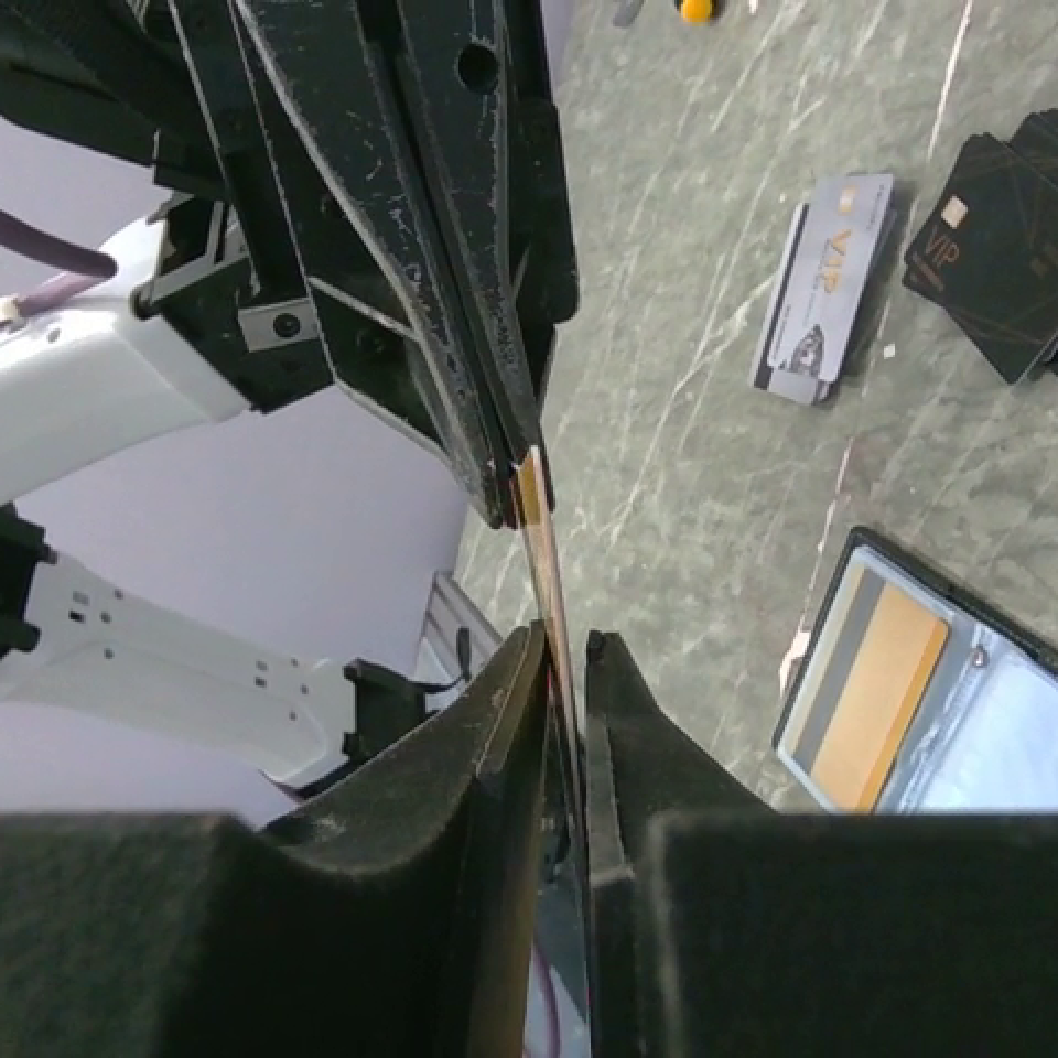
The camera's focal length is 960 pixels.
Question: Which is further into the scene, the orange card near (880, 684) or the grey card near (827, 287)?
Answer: the grey card

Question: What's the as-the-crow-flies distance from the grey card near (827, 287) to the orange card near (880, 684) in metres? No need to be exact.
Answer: 0.17m

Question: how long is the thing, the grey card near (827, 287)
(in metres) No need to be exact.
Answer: 0.10m

